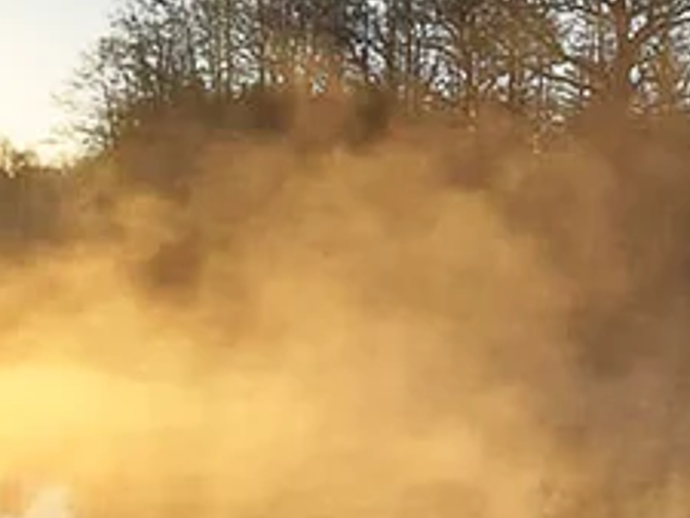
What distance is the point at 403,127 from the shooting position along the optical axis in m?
37.3

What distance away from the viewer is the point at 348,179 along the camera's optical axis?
37.5 meters

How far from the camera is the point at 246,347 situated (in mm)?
37683

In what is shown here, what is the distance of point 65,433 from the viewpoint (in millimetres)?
27833

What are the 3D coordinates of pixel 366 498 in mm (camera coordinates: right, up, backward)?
(251, -2754, -19407)

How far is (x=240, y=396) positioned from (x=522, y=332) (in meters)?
5.65

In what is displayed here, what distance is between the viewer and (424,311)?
1417 inches

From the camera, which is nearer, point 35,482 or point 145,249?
point 35,482

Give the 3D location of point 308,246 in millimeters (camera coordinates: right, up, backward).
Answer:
(-791, 267, -38055)

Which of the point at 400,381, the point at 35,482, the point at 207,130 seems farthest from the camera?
the point at 207,130

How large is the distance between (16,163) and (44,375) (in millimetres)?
9788

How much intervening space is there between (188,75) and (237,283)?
18.9ft

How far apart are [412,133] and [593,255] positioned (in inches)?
220

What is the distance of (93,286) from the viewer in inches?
1632

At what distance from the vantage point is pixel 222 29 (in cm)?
4179

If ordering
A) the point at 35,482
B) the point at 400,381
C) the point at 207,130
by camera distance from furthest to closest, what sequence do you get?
the point at 207,130 → the point at 400,381 → the point at 35,482

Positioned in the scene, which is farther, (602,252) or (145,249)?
(145,249)

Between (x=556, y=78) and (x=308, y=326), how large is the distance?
27.3ft

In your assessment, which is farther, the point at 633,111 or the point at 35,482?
the point at 633,111

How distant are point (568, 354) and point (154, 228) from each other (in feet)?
38.2

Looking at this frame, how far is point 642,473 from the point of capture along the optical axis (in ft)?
67.4

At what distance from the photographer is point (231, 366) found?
36.9 metres

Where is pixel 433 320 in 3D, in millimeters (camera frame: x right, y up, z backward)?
(1887, -1296, -35640)
